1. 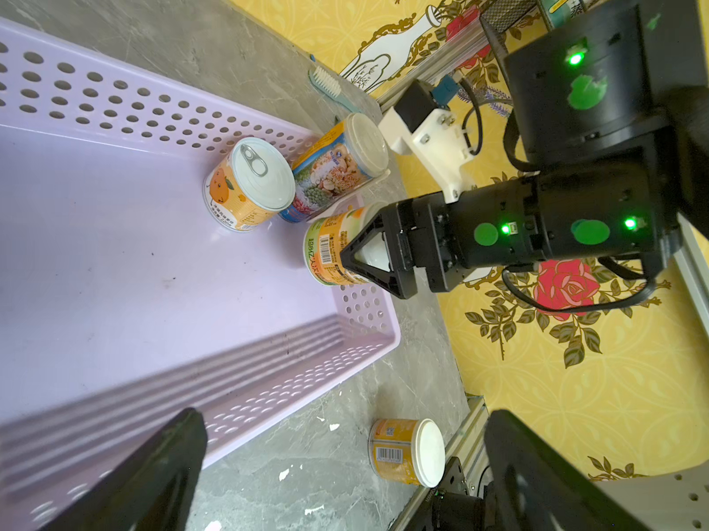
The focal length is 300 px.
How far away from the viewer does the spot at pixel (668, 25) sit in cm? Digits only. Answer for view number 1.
13.1
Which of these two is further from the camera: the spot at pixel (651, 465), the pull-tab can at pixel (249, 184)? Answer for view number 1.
spot at pixel (651, 465)
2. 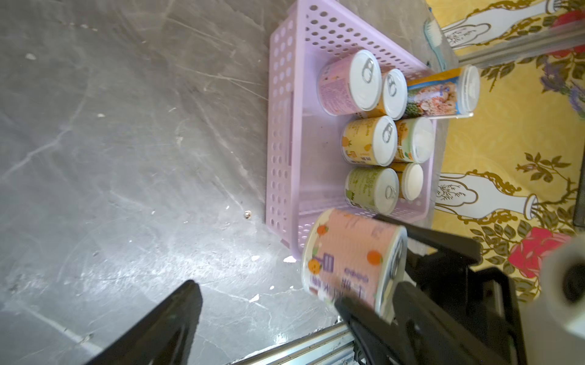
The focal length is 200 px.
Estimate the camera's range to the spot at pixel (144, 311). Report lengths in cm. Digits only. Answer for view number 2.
20.4
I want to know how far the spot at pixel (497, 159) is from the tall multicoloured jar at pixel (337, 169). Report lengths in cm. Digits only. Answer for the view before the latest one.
50.7
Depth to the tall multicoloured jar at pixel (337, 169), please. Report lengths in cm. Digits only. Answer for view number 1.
31.5
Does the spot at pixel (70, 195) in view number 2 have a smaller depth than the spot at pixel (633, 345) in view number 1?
yes
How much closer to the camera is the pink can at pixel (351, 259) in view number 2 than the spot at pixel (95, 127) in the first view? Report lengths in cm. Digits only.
8.3
